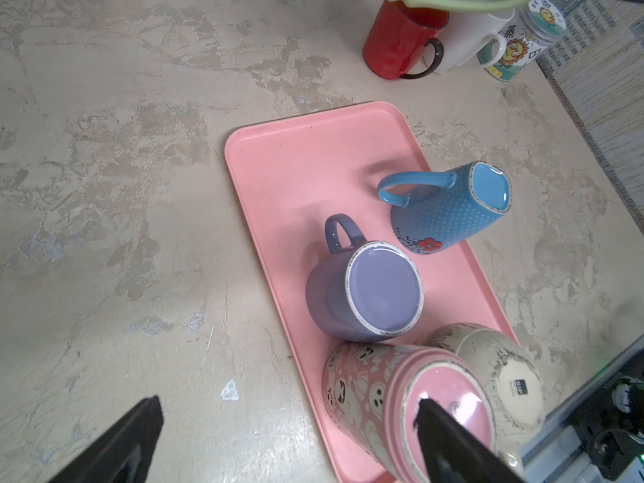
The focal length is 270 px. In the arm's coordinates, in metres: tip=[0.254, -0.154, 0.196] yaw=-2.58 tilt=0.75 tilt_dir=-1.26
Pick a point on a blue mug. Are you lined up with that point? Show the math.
Blue mug: at (455, 202)
Going straight down, the gripper lands at: (244, 338)
Gap right in the image ≈ 0.200 m
Gap up in the image ≈ 0.120 m
Image right, in the arm's axes = (cos(yaw), sin(yaw)) = (cos(-2.58), sin(-2.58)) = (-0.846, -0.533)
Image up, in the arm's axes = (-sin(yaw), cos(yaw)) = (0.533, -0.846)
Move = gap right × image right + gap up × image up = 0.200 × (-0.846, -0.533) + 0.120 × (0.533, -0.846) = (-0.105, -0.208) m
Goal = tip + move = (0.254, -0.154) + (-0.105, -0.208) = (0.149, -0.362) m
Length of the move = √((-0.105)² + (-0.208)²) = 0.233 m
Lined up (within 0.02 m)? 0.233 ≥ 0.02, so no
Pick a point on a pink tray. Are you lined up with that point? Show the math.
Pink tray: at (308, 165)
Going straight down, the gripper lands at: (244, 338)
Gap right in the image ≈ 0.075 m
Gap up in the image ≈ 0.191 m
Image right, in the arm's axes = (cos(yaw), sin(yaw)) = (cos(-2.58), sin(-2.58)) = (-0.846, -0.533)
Image up, in the arm's axes = (-sin(yaw), cos(yaw)) = (0.533, -0.846)
Move = gap right × image right + gap up × image up = 0.075 × (-0.846, -0.533) + 0.191 × (0.533, -0.846) = (0.038, -0.202) m
Goal = tip + move = (0.254, -0.154) + (0.038, -0.202) = (0.292, -0.356) m
Length of the move = √(0.038² + (-0.202)²) = 0.206 m
Lined up (within 0.02 m)? 0.206 ≥ 0.02, so no
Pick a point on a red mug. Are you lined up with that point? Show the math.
Red mug: at (404, 29)
Going straight down, the gripper lands at: (244, 338)
Gap right in the image ≈ 0.194 m
Gap up in the image ≈ 0.355 m
Image right, in the arm's axes = (cos(yaw), sin(yaw)) = (cos(-2.58), sin(-2.58)) = (-0.846, -0.533)
Image up, in the arm's axes = (-sin(yaw), cos(yaw)) = (0.533, -0.846)
Move = gap right × image right + gap up × image up = 0.194 × (-0.846, -0.533) + 0.355 × (0.533, -0.846) = (0.025, -0.404) m
Goal = tip + move = (0.254, -0.154) + (0.025, -0.404) = (0.279, -0.558) m
Length of the move = √(0.025² + (-0.404)²) = 0.405 m
Lined up (within 0.02 m)? 0.405 ≥ 0.02, so no
